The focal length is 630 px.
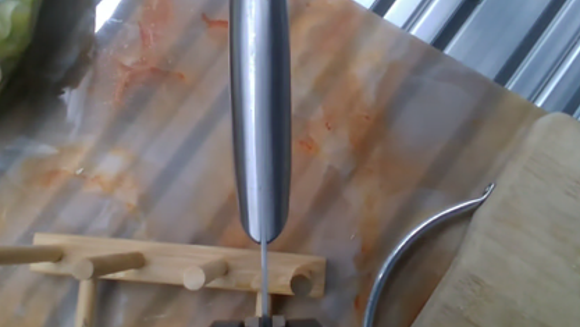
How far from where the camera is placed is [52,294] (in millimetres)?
343

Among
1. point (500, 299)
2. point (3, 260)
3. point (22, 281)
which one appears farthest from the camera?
point (22, 281)

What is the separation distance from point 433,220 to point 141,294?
0.534 ft

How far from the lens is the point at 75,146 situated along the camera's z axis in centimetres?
35.2

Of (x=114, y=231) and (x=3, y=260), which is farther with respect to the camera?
(x=114, y=231)

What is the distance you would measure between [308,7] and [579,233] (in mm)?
188

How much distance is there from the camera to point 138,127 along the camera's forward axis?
0.353m

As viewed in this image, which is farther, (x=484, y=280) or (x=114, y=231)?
(x=114, y=231)

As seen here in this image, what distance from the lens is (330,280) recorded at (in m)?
0.340

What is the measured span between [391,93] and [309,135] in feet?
0.169

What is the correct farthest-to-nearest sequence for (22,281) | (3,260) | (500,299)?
(22,281) > (500,299) > (3,260)

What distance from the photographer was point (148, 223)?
346 mm

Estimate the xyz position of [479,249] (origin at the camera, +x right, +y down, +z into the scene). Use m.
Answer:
(0.096, 0.044, 0.323)

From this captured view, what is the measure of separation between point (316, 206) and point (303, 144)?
35 millimetres

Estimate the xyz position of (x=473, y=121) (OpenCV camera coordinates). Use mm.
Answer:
(101, -23, 349)

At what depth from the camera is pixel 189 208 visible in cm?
34.6

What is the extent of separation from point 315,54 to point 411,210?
10.2cm

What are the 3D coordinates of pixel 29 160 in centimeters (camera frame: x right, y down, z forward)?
(-14.7, -0.2, 35.2)

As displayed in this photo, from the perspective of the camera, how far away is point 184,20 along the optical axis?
360mm

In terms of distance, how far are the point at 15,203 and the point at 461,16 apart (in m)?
0.272

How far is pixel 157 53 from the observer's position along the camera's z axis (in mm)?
358

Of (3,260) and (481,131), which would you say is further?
(481,131)

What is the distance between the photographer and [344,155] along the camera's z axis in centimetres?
34.8
